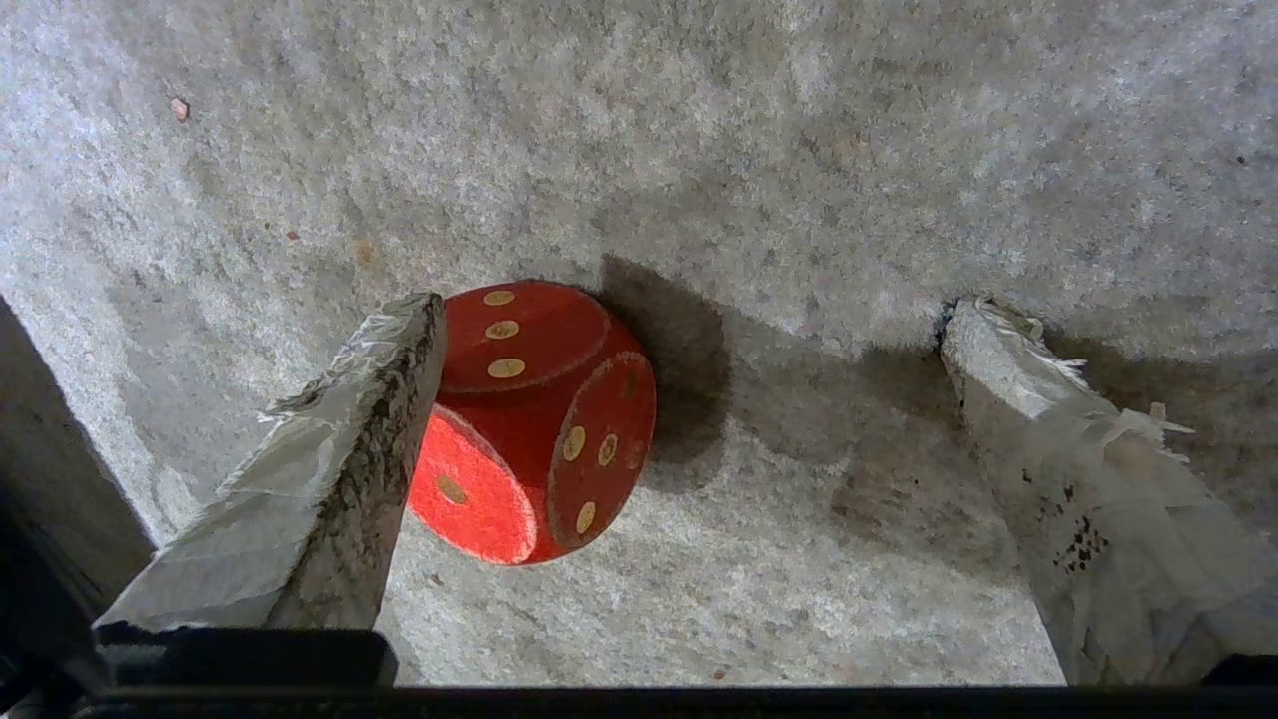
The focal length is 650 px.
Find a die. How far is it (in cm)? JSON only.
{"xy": [529, 419], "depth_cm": 12.2}
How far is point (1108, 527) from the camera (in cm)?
7.3
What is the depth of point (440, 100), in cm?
14.8
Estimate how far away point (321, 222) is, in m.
0.191
